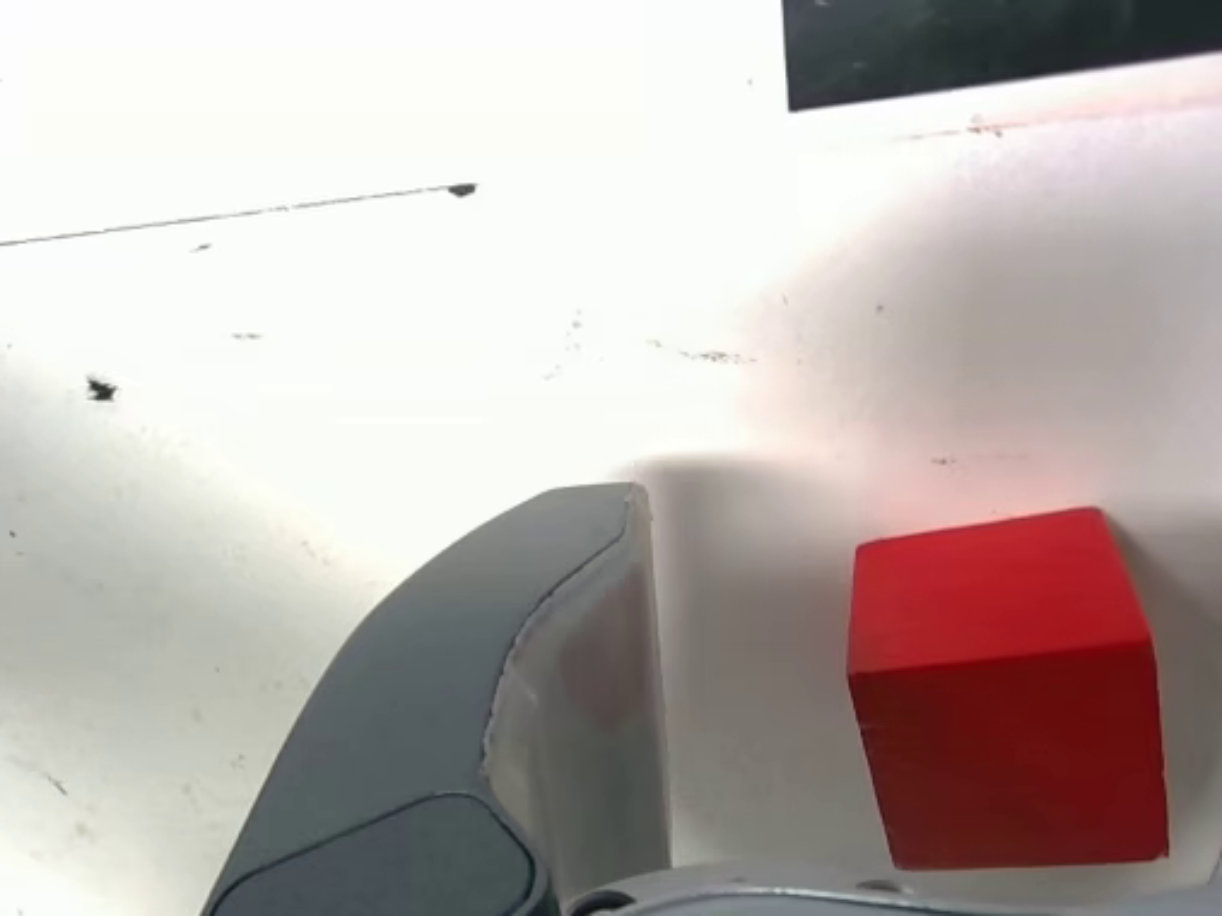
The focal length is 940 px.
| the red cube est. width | 3.9 cm |
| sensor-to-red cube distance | 12.7 cm |
